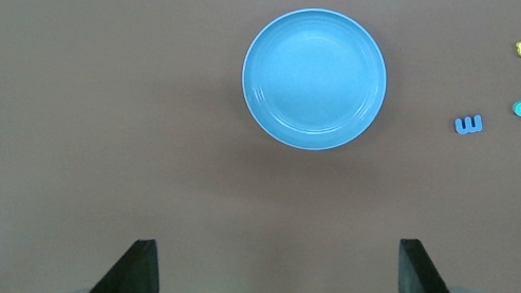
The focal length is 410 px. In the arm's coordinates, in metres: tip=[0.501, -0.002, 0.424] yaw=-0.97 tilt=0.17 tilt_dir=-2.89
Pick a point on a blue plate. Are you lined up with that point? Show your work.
Blue plate: at (315, 73)
Where the gripper would land: (315, 61)
Error right in the image ≈ 0.000 m
Error up in the image ≈ -0.016 m
Image right, in the arm's axes = (cos(yaw), sin(yaw)) = (cos(-0.97), sin(-0.97)) = (0.565, -0.825)
Image up, in the arm's axes = (-sin(yaw), cos(yaw)) = (0.825, 0.565)
Move = error right × image right + error up × image up = 0.000 × (0.565, -0.825) + (-0.016) × (0.825, 0.565) = (-0.013, -0.009) m
Target = tip + move = (0.501, -0.002) + (-0.013, -0.009) = (0.488, -0.011) m
Length of the move = √((-0.013)² + (-0.009)²) = 0.016 m
Lined up (within 0.02 m)? 0.016 < 0.02, so yes
